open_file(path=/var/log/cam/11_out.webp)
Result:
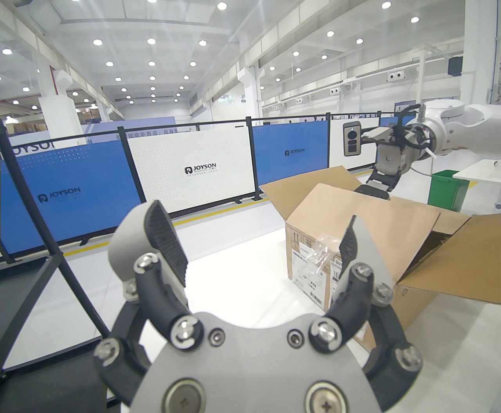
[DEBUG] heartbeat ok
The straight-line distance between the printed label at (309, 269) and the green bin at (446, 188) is 2.05 meters.
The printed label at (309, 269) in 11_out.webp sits 0.38 meters from the camera.
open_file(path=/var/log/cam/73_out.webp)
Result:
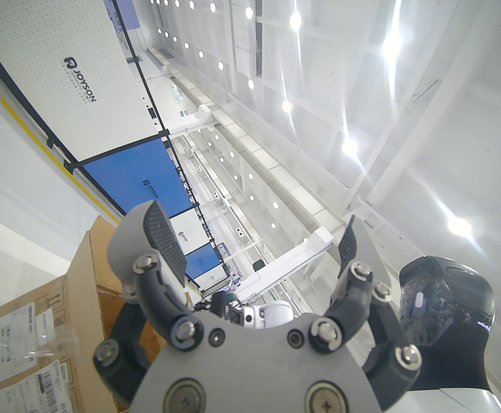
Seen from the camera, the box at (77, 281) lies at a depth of 0.26 meters.
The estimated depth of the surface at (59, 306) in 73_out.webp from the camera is 0.27 meters.
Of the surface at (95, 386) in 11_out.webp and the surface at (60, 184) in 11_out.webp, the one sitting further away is the surface at (60, 184) in 11_out.webp.
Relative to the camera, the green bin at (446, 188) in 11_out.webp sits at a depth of 1.59 meters.
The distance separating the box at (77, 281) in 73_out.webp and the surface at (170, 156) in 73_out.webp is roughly 2.46 meters.
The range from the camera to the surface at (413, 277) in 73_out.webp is 0.44 meters.
